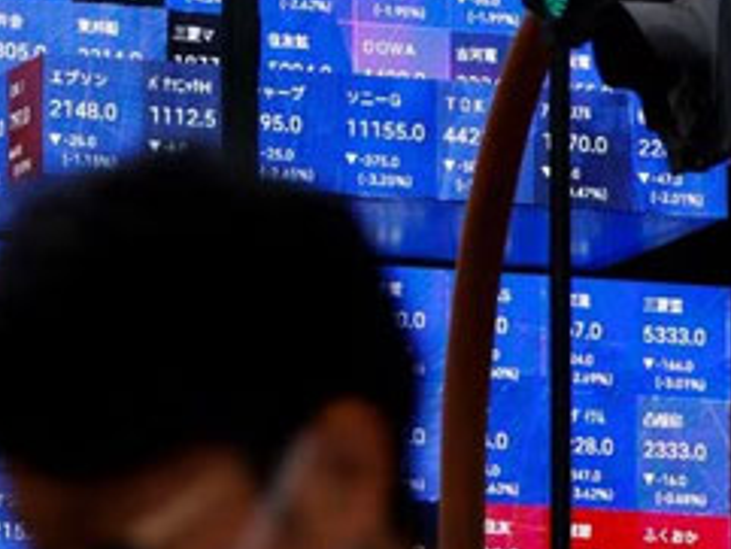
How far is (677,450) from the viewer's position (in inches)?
542

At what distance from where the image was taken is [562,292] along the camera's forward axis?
858 cm

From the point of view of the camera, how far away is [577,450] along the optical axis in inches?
542

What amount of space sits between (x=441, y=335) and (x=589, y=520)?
61 centimetres

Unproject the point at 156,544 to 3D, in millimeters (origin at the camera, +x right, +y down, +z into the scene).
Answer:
(-121, 156, 3085)

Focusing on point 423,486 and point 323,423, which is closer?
point 323,423

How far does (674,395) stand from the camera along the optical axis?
13782 millimetres

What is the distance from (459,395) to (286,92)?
678 centimetres

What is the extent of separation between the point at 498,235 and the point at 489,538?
6539mm

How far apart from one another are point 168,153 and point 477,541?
3.73 meters

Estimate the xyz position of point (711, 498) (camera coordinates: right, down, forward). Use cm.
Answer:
(89, 58, 1374)

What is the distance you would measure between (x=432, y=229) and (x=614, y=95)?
0.58m

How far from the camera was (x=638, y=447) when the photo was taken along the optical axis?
45.1ft

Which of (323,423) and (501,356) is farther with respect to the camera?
(501,356)

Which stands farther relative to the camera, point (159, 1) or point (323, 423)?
point (159, 1)

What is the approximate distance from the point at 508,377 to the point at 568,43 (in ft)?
19.8

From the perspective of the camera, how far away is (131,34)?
1351 centimetres

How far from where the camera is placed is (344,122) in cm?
1368

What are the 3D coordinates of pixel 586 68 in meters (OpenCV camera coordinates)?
(0.57, -0.53, 13.80)

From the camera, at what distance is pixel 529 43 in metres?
7.23

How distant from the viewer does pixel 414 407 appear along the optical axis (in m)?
3.14
